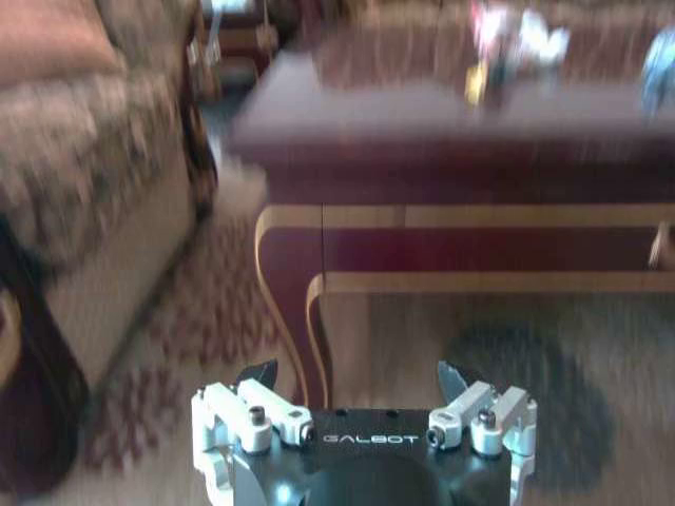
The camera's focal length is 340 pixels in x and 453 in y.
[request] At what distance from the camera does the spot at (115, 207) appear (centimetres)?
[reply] roughly 73.6 cm
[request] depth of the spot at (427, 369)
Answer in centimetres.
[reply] roughly 85.0 cm
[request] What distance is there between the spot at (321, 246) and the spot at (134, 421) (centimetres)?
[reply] roughly 60.0 cm
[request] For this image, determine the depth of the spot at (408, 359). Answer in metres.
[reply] roughly 0.866 m
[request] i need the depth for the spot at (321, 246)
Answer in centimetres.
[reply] roughly 51.2 cm
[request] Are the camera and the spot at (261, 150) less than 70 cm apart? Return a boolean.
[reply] true
